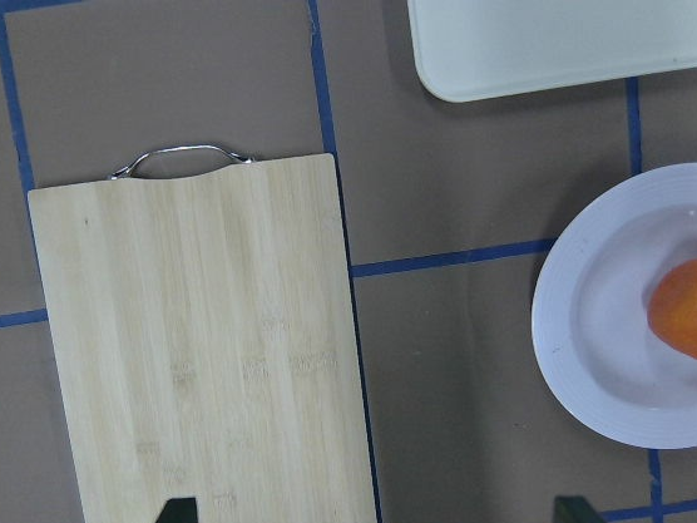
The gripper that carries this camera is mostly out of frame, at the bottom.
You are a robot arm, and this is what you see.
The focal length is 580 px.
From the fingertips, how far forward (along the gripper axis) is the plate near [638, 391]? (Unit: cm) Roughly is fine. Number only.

30

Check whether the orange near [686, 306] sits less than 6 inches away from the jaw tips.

no

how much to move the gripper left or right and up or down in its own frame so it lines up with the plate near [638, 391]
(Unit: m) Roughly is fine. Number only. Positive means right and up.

0.23, -0.05

